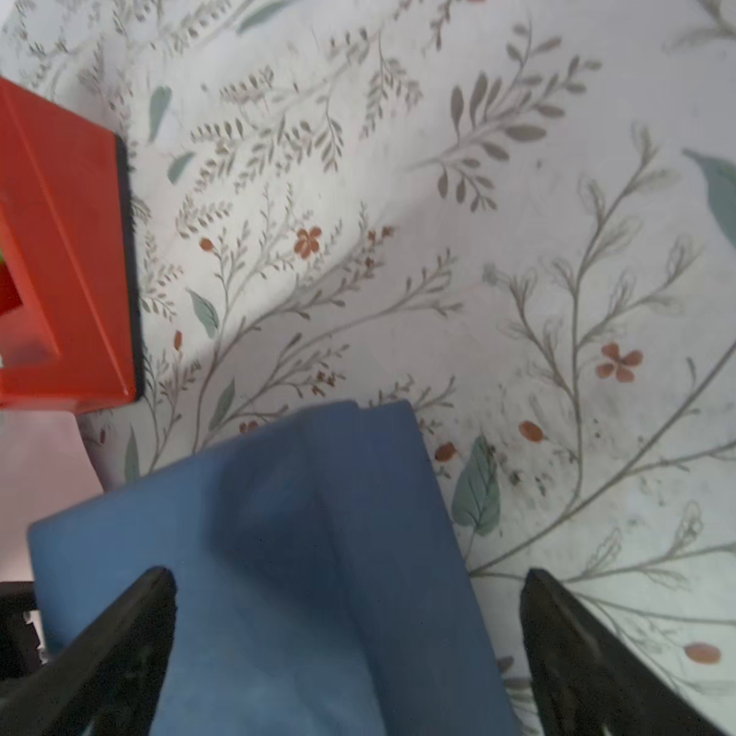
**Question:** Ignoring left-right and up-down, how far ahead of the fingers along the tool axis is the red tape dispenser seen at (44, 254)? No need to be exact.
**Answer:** It's 0.14 meters.

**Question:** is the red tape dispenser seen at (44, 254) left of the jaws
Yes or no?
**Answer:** Yes

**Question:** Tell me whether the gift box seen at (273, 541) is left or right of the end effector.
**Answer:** That's left.

